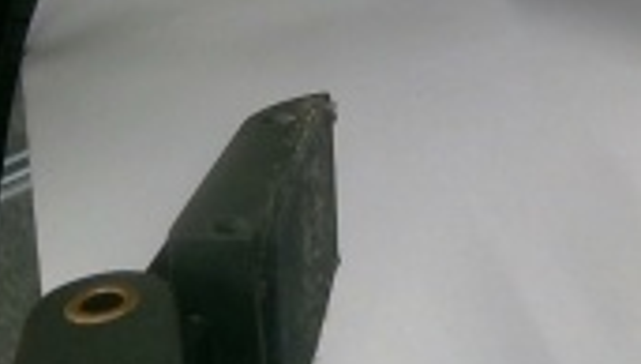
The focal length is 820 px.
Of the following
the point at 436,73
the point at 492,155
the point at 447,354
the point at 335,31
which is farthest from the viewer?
the point at 335,31

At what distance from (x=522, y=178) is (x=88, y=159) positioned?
0.138 metres

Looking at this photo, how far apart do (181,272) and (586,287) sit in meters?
0.129

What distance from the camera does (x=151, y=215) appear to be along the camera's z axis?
0.246 m

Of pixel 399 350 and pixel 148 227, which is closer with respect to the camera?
pixel 399 350

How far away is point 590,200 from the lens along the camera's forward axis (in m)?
0.196

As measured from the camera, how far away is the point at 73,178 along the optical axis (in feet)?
0.873

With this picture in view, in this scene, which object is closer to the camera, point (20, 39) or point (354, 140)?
point (354, 140)

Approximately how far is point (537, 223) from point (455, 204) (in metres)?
0.023

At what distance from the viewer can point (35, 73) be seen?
304 mm

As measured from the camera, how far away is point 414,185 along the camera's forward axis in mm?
219

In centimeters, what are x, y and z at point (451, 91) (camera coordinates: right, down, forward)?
(3.9, -2.6, 23.5)

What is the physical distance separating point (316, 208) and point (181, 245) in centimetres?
2.3

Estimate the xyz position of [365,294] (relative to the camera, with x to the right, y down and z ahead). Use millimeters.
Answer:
(12, 27, 204)

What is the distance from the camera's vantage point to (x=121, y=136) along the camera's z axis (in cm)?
27.0

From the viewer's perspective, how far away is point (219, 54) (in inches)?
11.01

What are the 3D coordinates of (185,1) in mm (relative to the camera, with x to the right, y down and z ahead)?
(-48, -65, 302)

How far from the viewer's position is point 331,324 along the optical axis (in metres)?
0.202

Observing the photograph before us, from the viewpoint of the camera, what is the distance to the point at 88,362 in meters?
0.068

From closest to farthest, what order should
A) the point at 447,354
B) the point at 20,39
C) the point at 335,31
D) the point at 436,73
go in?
the point at 447,354, the point at 436,73, the point at 335,31, the point at 20,39

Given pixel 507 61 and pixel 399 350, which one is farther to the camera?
pixel 507 61

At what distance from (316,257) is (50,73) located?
23.0 cm
